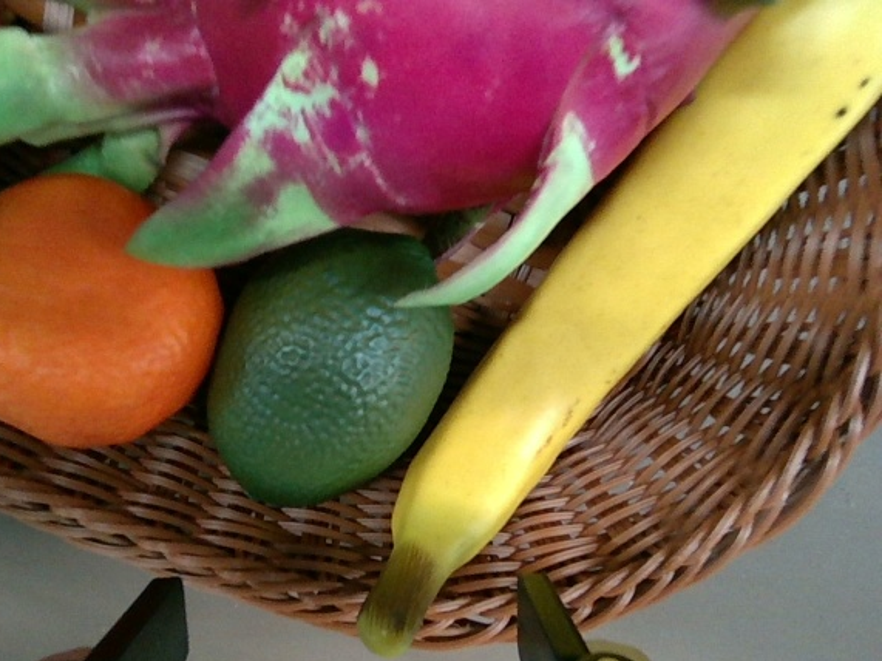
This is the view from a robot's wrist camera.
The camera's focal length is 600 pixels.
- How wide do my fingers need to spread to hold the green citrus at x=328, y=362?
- 6.2 centimetres
